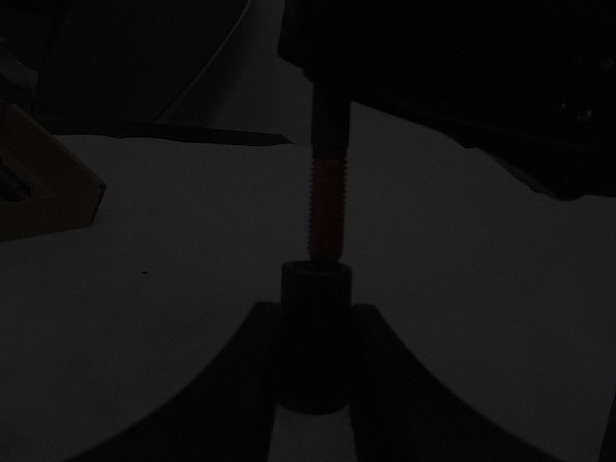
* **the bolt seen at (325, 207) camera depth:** 4.5 in.
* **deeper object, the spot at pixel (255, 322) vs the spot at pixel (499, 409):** The spot at pixel (499, 409).
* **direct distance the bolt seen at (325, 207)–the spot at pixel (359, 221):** 22.0 in.
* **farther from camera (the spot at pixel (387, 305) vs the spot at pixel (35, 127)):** The spot at pixel (387, 305).
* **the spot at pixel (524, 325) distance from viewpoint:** 23.4 in.
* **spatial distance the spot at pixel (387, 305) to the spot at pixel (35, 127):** 14.8 in.
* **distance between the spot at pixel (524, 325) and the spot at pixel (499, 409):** 8.1 in.
